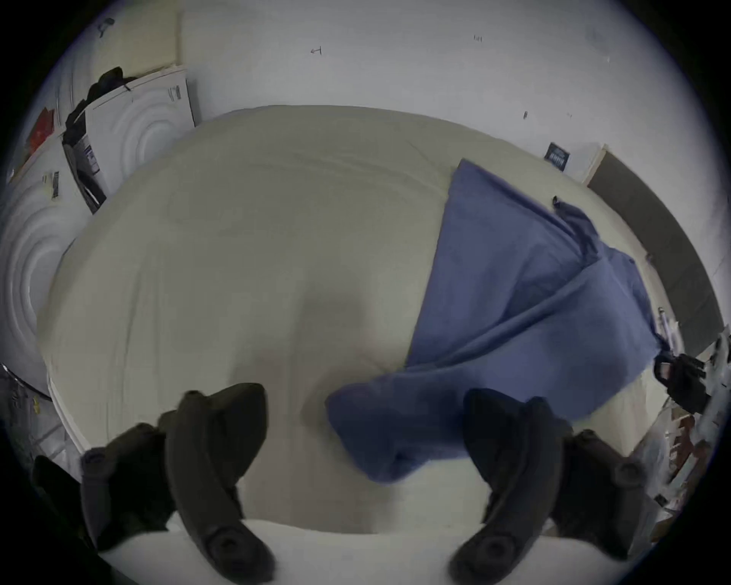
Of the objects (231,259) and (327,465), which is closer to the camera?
(327,465)

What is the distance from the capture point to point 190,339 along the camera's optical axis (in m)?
0.112

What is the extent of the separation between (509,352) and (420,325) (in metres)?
0.070

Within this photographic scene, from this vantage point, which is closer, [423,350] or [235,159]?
[423,350]

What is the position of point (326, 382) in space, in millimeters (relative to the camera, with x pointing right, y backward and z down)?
(-22, -111, 49)

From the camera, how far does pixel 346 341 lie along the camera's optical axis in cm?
12.4

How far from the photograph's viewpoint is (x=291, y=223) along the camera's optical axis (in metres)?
0.175

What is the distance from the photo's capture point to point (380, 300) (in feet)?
0.463

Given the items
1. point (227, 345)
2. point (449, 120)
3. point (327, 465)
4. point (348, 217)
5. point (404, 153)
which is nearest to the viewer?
point (327, 465)

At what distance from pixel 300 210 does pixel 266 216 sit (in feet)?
0.110

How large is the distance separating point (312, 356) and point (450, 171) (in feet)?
0.990

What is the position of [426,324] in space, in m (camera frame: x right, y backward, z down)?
(0.040, -0.137, 0.020)

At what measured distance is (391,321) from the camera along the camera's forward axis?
0.134 m

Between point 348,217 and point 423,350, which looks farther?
point 348,217

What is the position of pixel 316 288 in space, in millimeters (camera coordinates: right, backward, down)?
(-33, -142, -3)

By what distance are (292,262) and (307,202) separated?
7.7cm

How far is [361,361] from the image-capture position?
11.9 centimetres

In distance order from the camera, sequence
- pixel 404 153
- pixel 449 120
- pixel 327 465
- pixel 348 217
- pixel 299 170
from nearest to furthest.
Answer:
pixel 327 465, pixel 348 217, pixel 299 170, pixel 404 153, pixel 449 120

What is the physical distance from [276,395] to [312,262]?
0.094 metres

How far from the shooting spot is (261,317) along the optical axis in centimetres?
12.7

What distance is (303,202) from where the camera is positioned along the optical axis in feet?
0.634

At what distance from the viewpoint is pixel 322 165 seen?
243 mm

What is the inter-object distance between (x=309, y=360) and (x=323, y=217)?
125 millimetres
